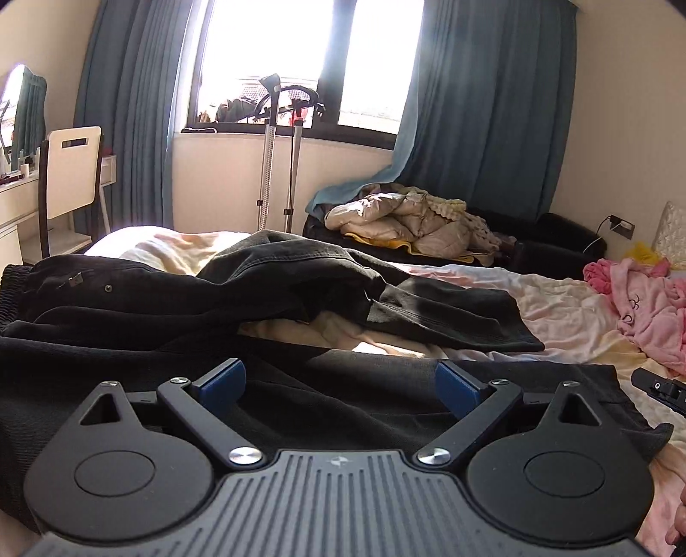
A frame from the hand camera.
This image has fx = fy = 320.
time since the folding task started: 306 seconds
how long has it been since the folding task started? it's been 306 seconds since the folding task started.
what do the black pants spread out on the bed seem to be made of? denim or similar fabric
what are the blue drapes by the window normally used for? blocking light and giving privacy
Can you tell how far pixel (x=365, y=305) is from the camera? 46.5 cm
Calculate the distance from the black jeans located at (x=275, y=291) to the beige quilted jacket located at (x=407, y=223). 106.2 cm
Is the beige quilted jacket located at (x=407, y=223) more in the foreground than pixel (x=322, y=366)? No
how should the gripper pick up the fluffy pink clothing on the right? pinch a fold and lift gently
What distance is the spot located at (x=269, y=158) from the camera at? 134.0 cm
